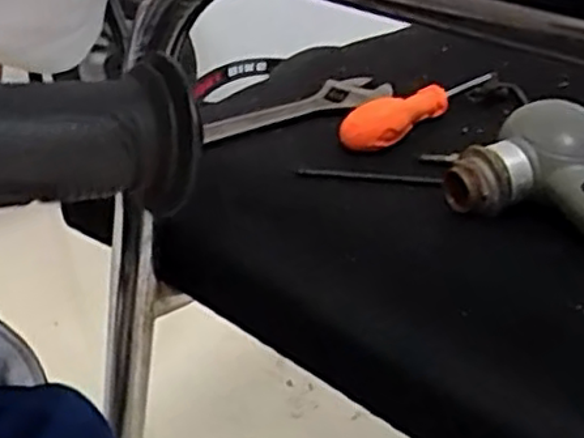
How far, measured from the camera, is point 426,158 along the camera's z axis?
558 millimetres

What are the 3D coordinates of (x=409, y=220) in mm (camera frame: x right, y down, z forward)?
(68, 1, 472)

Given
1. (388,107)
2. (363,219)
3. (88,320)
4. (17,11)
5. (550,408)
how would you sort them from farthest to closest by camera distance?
1. (88,320)
2. (388,107)
3. (363,219)
4. (550,408)
5. (17,11)

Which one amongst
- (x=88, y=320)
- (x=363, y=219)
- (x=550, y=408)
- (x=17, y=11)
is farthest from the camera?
(x=88, y=320)

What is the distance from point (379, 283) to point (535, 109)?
6.93 inches

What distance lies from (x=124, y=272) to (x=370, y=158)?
18.1cm

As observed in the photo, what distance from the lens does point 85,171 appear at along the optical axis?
175 millimetres

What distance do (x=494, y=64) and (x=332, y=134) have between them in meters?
0.20

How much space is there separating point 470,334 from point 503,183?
4.30 inches

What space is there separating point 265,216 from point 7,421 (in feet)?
0.57

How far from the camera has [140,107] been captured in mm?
176

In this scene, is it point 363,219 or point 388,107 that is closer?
point 363,219

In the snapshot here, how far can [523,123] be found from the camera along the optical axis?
1.645ft

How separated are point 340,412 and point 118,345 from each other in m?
0.49

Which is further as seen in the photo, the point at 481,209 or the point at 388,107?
the point at 388,107

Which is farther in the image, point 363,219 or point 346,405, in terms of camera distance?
point 346,405

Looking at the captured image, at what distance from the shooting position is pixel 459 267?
17.42 inches

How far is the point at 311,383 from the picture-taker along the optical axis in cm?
101.0

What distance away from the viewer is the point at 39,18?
1.035ft

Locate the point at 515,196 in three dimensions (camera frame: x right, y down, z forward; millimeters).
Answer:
(133, -13, 484)

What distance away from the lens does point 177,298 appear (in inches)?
19.95

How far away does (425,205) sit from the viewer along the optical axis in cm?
48.8

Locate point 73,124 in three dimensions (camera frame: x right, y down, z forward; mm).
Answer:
(-44, -19, 168)
